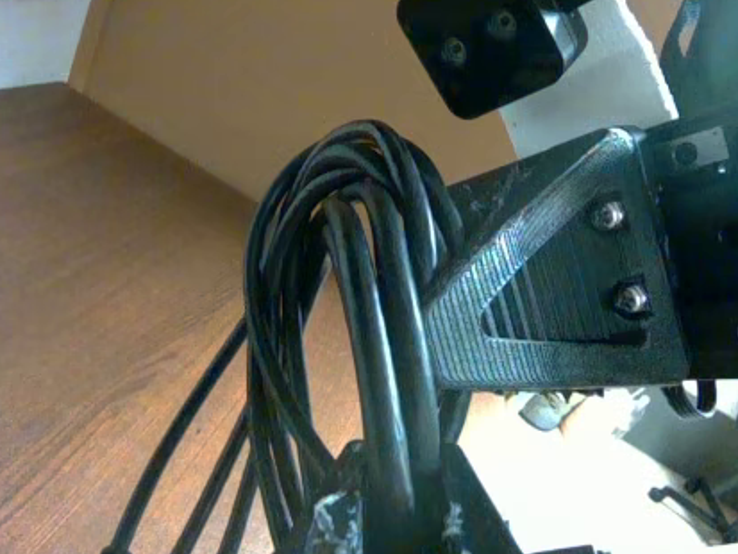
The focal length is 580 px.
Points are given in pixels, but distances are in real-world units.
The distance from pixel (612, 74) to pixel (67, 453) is 0.456 meters.
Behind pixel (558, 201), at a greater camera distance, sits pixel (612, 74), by 0.026 meters.
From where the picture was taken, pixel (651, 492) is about 2.340 meters away.
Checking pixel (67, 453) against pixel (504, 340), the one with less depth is pixel (504, 340).
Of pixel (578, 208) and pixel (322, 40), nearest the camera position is pixel (578, 208).
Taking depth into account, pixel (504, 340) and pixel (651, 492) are 2.655 meters apart.
